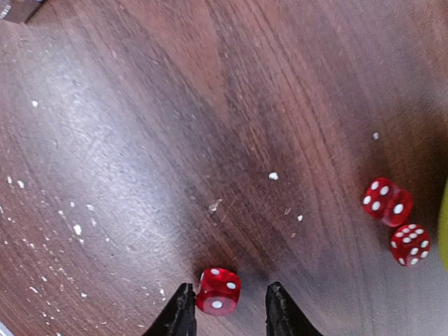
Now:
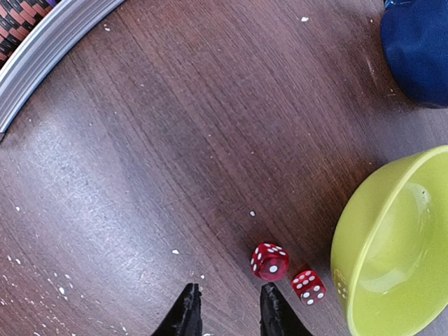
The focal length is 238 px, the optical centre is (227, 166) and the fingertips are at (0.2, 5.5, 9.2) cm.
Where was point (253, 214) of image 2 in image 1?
[376, 137]
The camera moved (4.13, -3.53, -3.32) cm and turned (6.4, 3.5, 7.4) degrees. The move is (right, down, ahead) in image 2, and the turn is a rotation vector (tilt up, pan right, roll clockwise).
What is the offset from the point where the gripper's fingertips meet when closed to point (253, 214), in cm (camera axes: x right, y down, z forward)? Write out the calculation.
In image 1: (376, 137)
Lens distortion: too large to triangulate
Depth by eye: about 12.3 cm
Right of the camera = (x - centre x) * depth / focal length = (253 - 227) * 12.3 / 238 = 1.3 cm
Down from the camera = (y - centre y) * depth / focal length = (214 - 166) * 12.3 / 238 = 2.5 cm
From the fingertips = (right, down, depth) - fingertips = (1.3, 2.5, 12.3) - (0.2, 5.5, 9.2) = (1.1, -3.0, 3.1) cm
Would closing now pinch that exact spot? no
